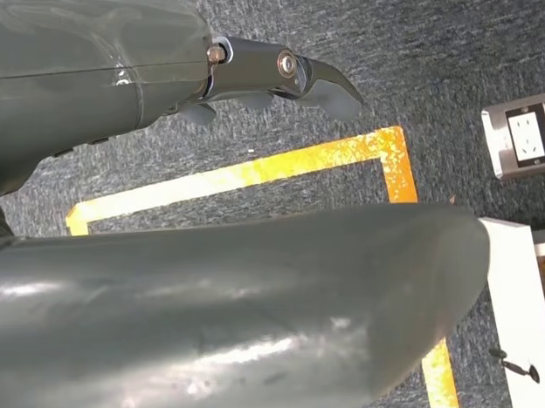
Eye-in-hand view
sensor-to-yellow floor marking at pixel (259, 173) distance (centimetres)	66.9
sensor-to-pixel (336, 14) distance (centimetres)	63.8
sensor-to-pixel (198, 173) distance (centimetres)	69.0
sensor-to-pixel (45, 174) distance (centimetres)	75.2
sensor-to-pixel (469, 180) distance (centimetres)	60.5
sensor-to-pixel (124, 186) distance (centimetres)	71.8
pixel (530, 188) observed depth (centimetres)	58.9
